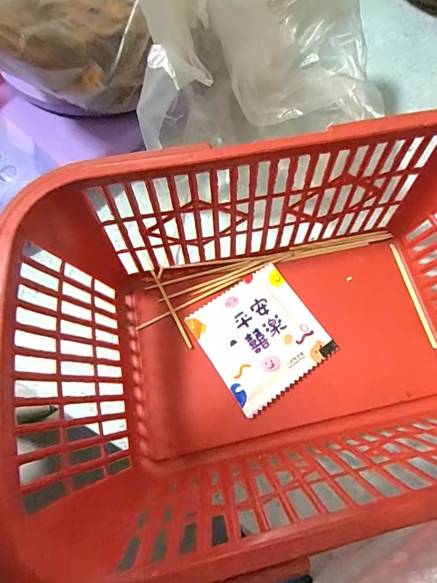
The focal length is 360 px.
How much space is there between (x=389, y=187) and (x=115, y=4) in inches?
6.57

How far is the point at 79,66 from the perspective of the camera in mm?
167

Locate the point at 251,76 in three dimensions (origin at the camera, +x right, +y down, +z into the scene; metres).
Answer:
(0.017, -0.104, 0.164)

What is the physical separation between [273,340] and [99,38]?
0.17m

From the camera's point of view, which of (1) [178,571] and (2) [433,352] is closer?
(1) [178,571]

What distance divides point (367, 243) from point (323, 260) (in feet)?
0.10

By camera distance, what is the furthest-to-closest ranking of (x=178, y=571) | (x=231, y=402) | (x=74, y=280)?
(x=231, y=402), (x=74, y=280), (x=178, y=571)

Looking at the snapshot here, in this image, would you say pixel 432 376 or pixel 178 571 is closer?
pixel 178 571

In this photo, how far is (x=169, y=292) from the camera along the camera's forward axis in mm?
205

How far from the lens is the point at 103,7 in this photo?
167 millimetres

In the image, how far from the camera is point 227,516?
173 millimetres

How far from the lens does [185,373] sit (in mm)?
192

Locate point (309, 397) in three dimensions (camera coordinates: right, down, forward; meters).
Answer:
(0.048, 0.053, 0.189)

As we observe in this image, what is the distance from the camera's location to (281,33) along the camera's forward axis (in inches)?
6.83

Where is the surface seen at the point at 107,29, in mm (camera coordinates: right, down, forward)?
(-54, -131, 170)

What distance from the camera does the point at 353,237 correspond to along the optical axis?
0.21 m

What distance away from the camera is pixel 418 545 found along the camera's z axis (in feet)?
0.48

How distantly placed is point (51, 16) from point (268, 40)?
100 millimetres

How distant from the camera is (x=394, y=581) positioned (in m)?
0.14

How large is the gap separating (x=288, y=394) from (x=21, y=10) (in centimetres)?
21.2

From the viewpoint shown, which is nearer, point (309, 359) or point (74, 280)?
point (74, 280)

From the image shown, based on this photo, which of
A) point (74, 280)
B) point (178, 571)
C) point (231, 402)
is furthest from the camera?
point (231, 402)
